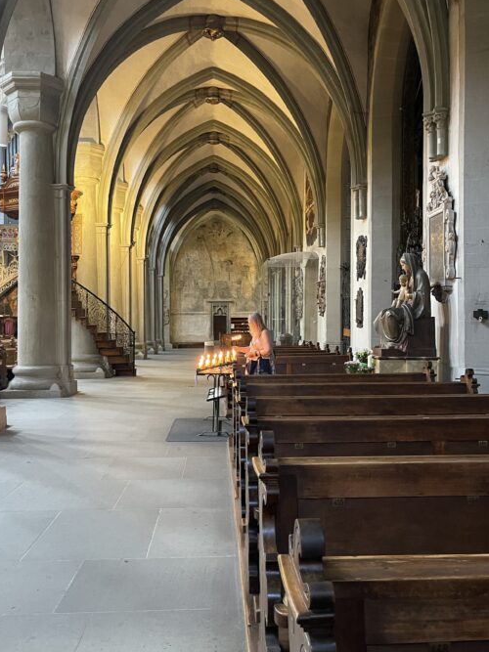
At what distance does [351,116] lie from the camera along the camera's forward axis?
45.0 feet

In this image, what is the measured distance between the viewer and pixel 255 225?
128 ft

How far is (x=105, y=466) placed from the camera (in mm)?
6302

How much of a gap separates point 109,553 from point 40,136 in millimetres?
9510

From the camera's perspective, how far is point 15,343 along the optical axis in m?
16.8

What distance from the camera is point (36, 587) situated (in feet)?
11.3

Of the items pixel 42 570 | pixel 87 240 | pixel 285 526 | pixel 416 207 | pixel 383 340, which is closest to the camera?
pixel 285 526

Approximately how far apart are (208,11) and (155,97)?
14.3 feet

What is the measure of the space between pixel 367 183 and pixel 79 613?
463 inches

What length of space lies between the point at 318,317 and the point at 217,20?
28.6 feet

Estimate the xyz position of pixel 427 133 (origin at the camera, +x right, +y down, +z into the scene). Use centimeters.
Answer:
(249, -262, 895)

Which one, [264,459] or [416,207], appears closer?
[264,459]

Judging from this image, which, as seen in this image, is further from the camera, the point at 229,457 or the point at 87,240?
the point at 87,240

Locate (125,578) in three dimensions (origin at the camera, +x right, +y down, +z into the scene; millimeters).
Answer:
(-635, 1348, 3568)

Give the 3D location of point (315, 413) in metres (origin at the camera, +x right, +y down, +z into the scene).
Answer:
(0.47, 0.59, 4.43)

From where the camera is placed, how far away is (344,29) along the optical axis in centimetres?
1325

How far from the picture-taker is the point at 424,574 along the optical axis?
4.54 feet

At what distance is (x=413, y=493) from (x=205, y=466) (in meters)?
4.16

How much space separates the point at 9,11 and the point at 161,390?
7.50 metres

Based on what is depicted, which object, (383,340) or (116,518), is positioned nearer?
(116,518)

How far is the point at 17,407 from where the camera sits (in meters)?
10.6

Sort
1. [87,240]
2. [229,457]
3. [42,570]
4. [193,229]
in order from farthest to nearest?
1. [193,229]
2. [87,240]
3. [229,457]
4. [42,570]

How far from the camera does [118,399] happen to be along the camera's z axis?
11.8 metres
